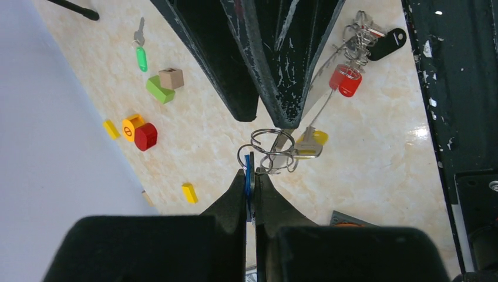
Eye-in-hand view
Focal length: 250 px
From where the camera sits, is the red-headed key located at [346, 81] closer or farther than the green-headed key located at [141, 56]?
closer
For a robot that picked up the green-headed key located at [141, 56], which way would it carry it to reach the red-headed key located at [346, 81], left or right in the frame?
right
Is a gripper opening of 4 centimetres too small to fit around the black tag? Reply YES or NO.
NO
